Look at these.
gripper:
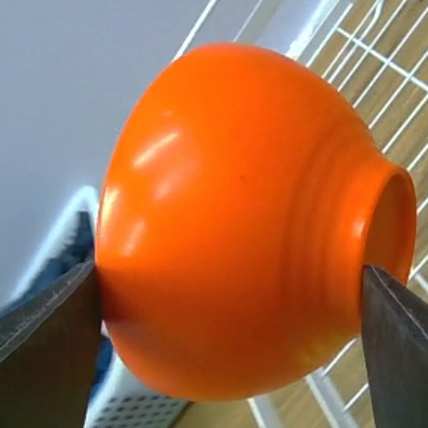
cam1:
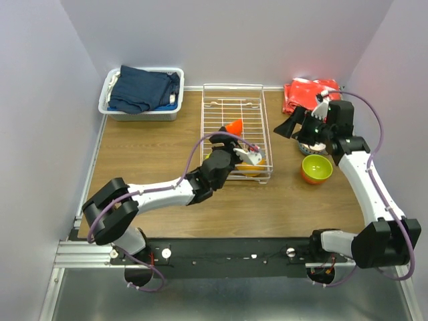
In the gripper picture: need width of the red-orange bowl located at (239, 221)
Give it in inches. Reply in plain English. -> About 3.2 inches.
